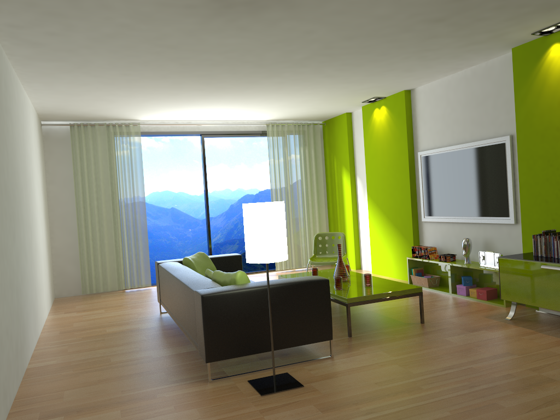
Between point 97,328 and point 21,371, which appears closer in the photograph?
point 21,371

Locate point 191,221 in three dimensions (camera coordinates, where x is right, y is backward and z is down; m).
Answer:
(-2.59, -14.22, 0.34)

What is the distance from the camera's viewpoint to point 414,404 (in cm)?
286

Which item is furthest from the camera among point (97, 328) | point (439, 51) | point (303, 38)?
point (97, 328)

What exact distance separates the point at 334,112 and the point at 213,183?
702cm

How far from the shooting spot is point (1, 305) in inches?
124

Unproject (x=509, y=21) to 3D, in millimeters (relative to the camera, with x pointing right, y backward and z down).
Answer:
(1936, -4093, -1595)

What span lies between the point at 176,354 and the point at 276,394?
4.26 feet

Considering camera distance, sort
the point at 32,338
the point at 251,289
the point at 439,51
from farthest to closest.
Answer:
1. the point at 439,51
2. the point at 32,338
3. the point at 251,289

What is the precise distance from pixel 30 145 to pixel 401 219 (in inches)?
190

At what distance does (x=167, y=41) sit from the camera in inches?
160

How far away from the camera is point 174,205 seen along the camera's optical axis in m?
14.1

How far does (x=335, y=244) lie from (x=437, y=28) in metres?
3.35

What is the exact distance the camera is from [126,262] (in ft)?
24.6

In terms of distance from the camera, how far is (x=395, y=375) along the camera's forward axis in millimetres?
3328

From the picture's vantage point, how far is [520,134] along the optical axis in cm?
489

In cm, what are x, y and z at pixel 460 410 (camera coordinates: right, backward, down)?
(102, -274, 113)

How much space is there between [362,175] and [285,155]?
1.45 metres

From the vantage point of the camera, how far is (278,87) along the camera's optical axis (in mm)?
5953

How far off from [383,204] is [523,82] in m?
2.84

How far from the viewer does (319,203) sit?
8737mm

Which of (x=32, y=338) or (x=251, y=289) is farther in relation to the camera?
(x=32, y=338)

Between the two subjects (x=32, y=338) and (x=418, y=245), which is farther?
(x=418, y=245)
